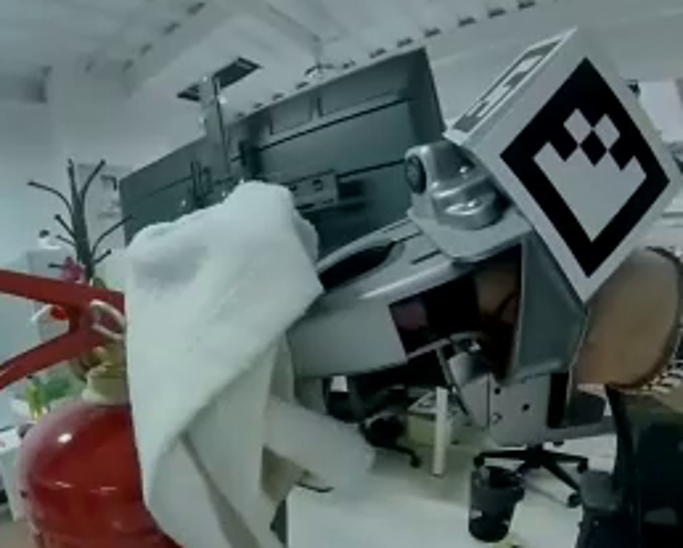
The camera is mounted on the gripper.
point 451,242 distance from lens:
168 mm
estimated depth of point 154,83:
2666 mm
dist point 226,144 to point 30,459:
1104 mm
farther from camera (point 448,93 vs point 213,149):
Point 448,93
